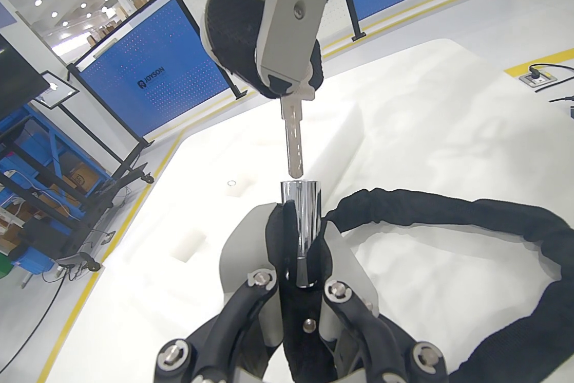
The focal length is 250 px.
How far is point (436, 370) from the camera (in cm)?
6.7
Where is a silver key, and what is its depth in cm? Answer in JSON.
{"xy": [293, 132], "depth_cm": 11.2}
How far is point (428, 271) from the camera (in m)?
0.18
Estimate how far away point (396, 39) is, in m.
1.97
